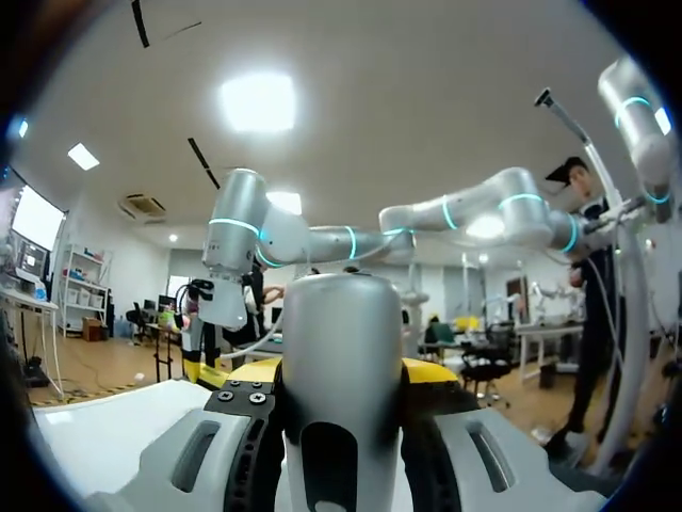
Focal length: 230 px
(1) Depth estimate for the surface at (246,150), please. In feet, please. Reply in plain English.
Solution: The depth of the surface at (246,150) is 6.9 ft.
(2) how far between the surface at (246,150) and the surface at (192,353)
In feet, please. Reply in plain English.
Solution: The straight-line distance between the surface at (246,150) and the surface at (192,353) is 7.9 ft.
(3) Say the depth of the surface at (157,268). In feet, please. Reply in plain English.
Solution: Along the camera's viewing axis, the surface at (157,268) is 13.8 ft out.
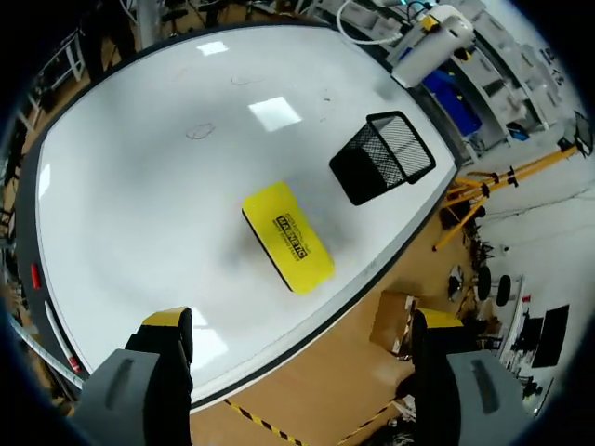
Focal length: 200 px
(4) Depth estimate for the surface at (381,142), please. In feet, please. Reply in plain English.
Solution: The depth of the surface at (381,142) is 0.5 ft.
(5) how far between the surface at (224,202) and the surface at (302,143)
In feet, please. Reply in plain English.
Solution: The straight-line distance between the surface at (224,202) and the surface at (302,143) is 0.4 ft.
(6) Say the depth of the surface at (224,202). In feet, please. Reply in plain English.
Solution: Along the camera's viewing axis, the surface at (224,202) is 0.7 ft out.
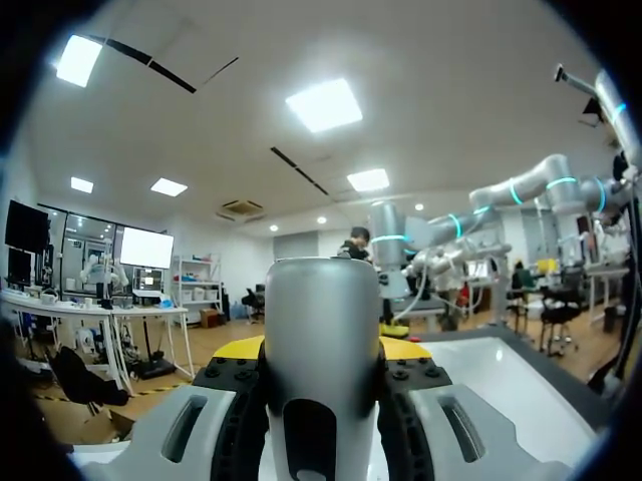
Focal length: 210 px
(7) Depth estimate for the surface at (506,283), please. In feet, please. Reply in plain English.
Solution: The depth of the surface at (506,283) is 5.4 ft.
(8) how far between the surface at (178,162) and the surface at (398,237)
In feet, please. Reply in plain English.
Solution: The straight-line distance between the surface at (178,162) and the surface at (398,237) is 10.3 ft.
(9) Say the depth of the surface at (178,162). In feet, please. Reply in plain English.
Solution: Along the camera's viewing axis, the surface at (178,162) is 7.6 ft out.
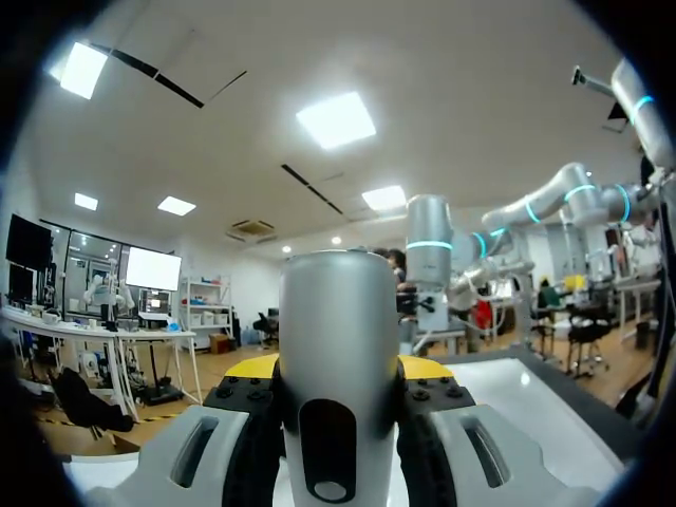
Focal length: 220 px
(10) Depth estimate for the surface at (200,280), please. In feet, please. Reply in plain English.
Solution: The depth of the surface at (200,280) is 13.1 ft.
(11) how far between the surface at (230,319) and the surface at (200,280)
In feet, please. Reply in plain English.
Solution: The straight-line distance between the surface at (230,319) and the surface at (200,280) is 3.7 ft.
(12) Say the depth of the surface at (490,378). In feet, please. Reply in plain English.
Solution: Along the camera's viewing axis, the surface at (490,378) is 1.4 ft out.
